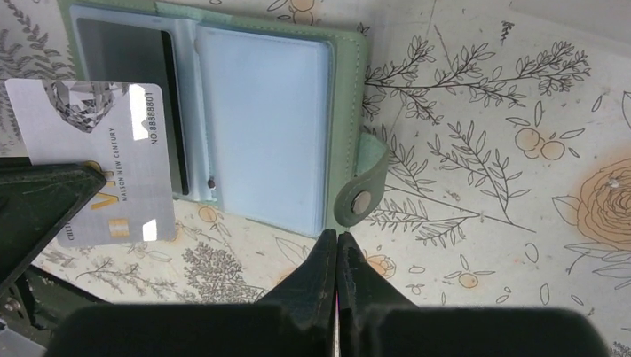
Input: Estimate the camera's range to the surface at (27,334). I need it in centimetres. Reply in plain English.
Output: The range from the camera to the surface at (27,334) is 41.3 cm.
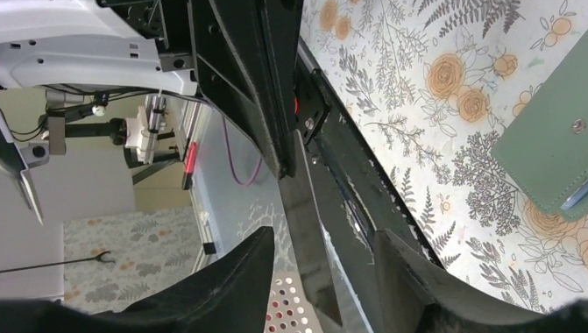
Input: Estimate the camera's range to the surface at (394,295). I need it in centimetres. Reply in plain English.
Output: The range from the camera to the surface at (394,295) is 9.7 cm.
